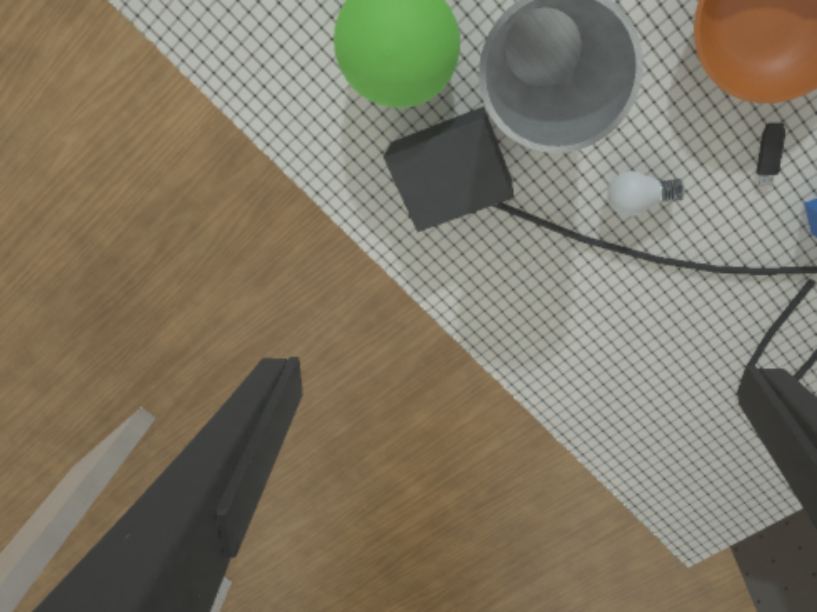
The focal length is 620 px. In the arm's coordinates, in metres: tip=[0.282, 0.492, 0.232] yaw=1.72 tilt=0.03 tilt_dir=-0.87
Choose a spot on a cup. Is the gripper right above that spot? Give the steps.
Cup: pixel (561, 69)
Spot straight below the gripper: (499, 96)
Error right in the picture: about 0.035 m
Error up in the picture: about 0.017 m
Picture right, in the arm's axes = (cos(yaw), sin(yaw)) = (cos(1.72), sin(1.72)) = (-0.149, 0.989)
Picture up, in the arm's axes = (-sin(yaw), cos(yaw)) = (-0.989, -0.149)
Move = error right * picture right + error up * picture up = 0.035 * (-0.149, 0.989) + 0.017 * (-0.989, -0.149) = (-0.022, 0.032) m
Target = tip + move = (0.282, 0.492) + (-0.022, 0.032) = (0.260, 0.524) m
Length of the move = sqrt((-0.022)^2 + 0.032^2) = 0.039 m
Lined up (within 0.02 m)? 0.039 >= 0.02, so no
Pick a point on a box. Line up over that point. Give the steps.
Box: pixel (449, 169)
Spot straight below the gripper: (499, 96)
Error right in the picture: about -0.029 m
Error up in the picture: about -0.035 m
Picture right, in the arm's axes = (cos(yaw), sin(yaw)) = (cos(1.72), sin(1.72)) = (-0.149, 0.989)
Picture up, in the arm's axes = (-sin(yaw), cos(yaw)) = (-0.989, -0.149)
Move = error right * picture right + error up * picture up = -0.029 * (-0.149, 0.989) + (-0.035) * (-0.989, -0.149) = (0.039, -0.023) m
Target = tip + move = (0.282, 0.492) + (0.039, -0.023) = (0.321, 0.469) m
Length of the move = sqrt(0.039^2 + (-0.023)^2) = 0.045 m
Lined up before the move (within 0.02 m)? 0.045 >= 0.02, so no
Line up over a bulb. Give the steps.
Bulb: pixel (642, 192)
Spot straight below the gripper: (499, 96)
Error right in the picture: about 0.084 m
Error up in the picture: about -0.050 m
Picture right, in the arm's axes = (cos(yaw), sin(yaw)) = (cos(1.72), sin(1.72)) = (-0.149, 0.989)
Picture up, in the arm's axes = (-sin(yaw), cos(yaw)) = (-0.989, -0.149)
Move = error right * picture right + error up * picture up = 0.084 * (-0.149, 0.989) + (-0.050) * (-0.989, -0.149) = (0.037, 0.091) m
Target = tip + move = (0.282, 0.492) + (0.037, 0.091) = (0.319, 0.583) m
Length of the move = sqrt(0.037^2 + 0.091^2) = 0.098 m
Lined up before the move (within 0.02 m)? 0.098 >= 0.02, so no
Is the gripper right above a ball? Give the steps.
Ball: pixel (397, 42)
Spot straight below the gripper: (499, 96)
Error right in the picture: about -0.051 m
Error up in the picture: about 0.037 m
Picture right, in the arm's axes = (cos(yaw), sin(yaw)) = (cos(1.72), sin(1.72)) = (-0.149, 0.989)
Picture up, in the arm's axes = (-sin(yaw), cos(yaw)) = (-0.989, -0.149)
Move = error right * picture right + error up * picture up = -0.051 * (-0.149, 0.989) + 0.037 * (-0.989, -0.149) = (-0.029, -0.056) m
Target = tip + move = (0.282, 0.492) + (-0.029, -0.056) = (0.253, 0.436) m
Length of the move = sqrt((-0.029)^2 + (-0.056)^2) = 0.063 m
Lined up (within 0.02 m)? 0.063 >= 0.02, so no
